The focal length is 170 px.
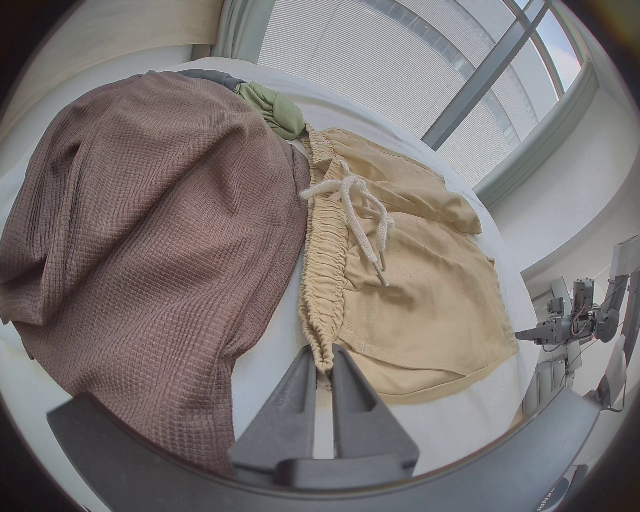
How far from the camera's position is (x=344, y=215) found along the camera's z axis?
0.456 feet

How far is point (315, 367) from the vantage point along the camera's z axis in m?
0.067

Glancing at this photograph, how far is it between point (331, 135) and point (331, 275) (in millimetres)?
199

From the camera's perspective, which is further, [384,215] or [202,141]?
[384,215]

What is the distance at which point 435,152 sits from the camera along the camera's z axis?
3.304ft

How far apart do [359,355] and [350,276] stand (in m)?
0.053

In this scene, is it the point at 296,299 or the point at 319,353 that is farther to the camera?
the point at 296,299

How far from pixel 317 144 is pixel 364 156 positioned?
65mm

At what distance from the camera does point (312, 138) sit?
18.7 centimetres

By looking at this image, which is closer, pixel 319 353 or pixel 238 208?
pixel 319 353

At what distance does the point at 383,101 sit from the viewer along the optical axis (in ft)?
2.956

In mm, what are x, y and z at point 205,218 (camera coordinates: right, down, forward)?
(-69, -22, 90)

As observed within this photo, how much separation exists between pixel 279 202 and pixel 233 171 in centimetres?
4.2

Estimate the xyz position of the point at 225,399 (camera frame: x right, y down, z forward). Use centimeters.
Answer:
(-3.9, 5.8, 5.2)

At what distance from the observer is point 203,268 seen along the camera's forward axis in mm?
81

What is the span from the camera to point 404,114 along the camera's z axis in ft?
3.163

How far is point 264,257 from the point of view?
0.106 meters

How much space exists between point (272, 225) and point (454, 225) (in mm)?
325

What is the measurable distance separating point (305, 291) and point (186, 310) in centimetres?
6.2

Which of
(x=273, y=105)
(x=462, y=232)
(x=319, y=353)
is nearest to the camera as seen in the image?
(x=319, y=353)

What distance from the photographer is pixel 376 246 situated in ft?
0.456

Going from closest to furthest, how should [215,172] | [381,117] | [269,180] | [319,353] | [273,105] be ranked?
[319,353], [215,172], [269,180], [273,105], [381,117]

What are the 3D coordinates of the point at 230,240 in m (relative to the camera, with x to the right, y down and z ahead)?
(-0.055, -0.010, 0.098)
